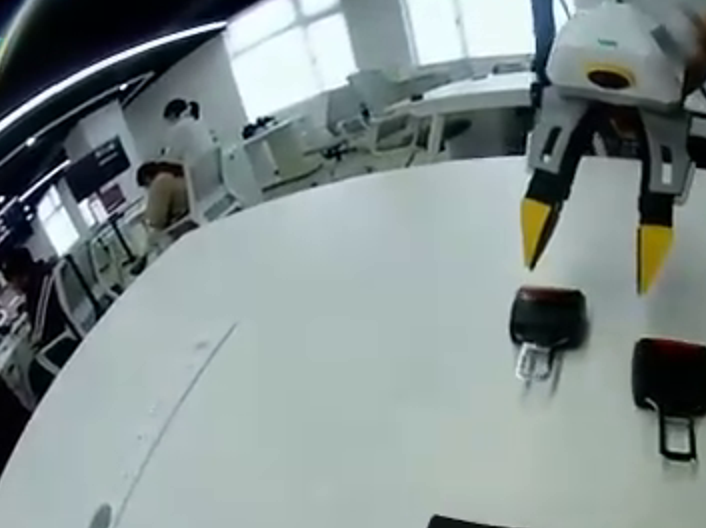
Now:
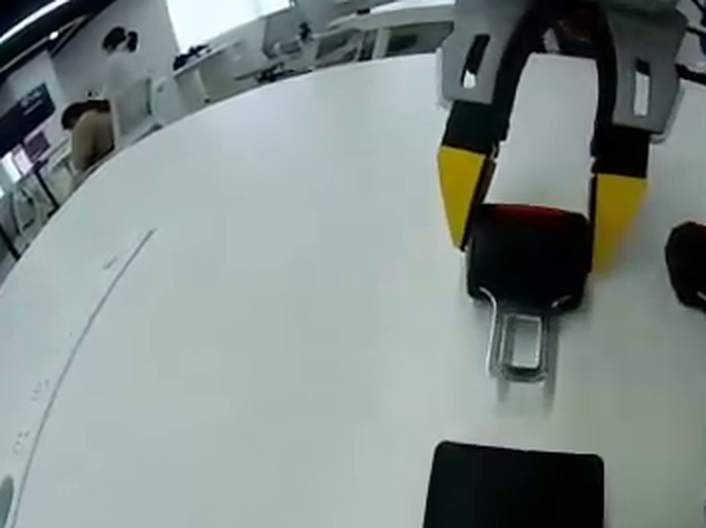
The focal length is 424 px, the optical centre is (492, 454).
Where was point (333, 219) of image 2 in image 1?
[384, 335]
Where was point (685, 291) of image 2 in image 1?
[637, 394]
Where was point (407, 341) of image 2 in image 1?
[430, 438]
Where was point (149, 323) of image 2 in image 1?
[240, 403]
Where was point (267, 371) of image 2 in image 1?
[332, 452]
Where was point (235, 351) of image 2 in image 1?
[309, 435]
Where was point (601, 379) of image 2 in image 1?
[565, 469]
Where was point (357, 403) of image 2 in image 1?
[392, 480]
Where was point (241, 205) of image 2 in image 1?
[313, 312]
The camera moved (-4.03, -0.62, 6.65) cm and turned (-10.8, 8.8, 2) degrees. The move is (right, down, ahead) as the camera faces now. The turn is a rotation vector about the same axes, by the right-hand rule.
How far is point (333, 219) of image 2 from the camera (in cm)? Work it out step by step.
Match in image 1: (384, 335)
Lens distortion: too large to triangulate
Depth ≈ 21.2 cm
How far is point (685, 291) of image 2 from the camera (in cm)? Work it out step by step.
Match in image 1: (637, 394)
Lens distortion: too large to triangulate
Depth ≈ 17.6 cm
